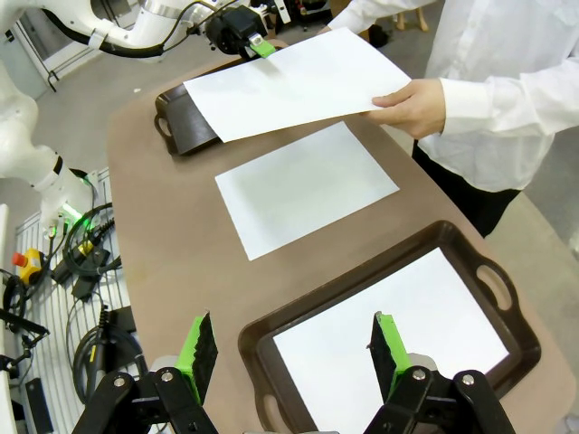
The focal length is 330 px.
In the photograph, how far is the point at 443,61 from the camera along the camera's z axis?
1.758 ft

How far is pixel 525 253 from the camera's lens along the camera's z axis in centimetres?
131.9

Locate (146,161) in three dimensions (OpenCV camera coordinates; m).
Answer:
(-0.346, -0.157, 0.712)

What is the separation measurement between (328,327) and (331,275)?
0.09 metres

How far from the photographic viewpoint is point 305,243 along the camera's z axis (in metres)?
0.54

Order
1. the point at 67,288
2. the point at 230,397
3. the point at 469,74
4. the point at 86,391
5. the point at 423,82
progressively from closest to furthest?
1. the point at 423,82
2. the point at 230,397
3. the point at 469,74
4. the point at 86,391
5. the point at 67,288

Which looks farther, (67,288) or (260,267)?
(67,288)

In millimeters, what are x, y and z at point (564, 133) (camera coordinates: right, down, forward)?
(1942, -672, 1666)

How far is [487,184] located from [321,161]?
1.240ft

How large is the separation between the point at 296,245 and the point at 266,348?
17.7 centimetres

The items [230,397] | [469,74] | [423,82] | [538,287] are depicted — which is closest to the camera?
[423,82]

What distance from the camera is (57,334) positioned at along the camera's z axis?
2.192 feet

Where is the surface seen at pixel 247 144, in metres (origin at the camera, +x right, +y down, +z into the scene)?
(-0.095, -0.179, 0.682)

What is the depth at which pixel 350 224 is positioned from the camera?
0.55 meters

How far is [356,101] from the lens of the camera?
0.42 metres

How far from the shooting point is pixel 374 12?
0.62 meters

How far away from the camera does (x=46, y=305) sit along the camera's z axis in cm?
71.6

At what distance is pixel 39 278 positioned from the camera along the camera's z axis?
0.73 metres

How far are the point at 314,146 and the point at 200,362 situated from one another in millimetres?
581

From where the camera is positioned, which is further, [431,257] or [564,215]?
[564,215]

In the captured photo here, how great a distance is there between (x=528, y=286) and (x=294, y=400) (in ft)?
4.55

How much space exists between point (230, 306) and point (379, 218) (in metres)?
0.29

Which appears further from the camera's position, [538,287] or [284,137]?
[538,287]
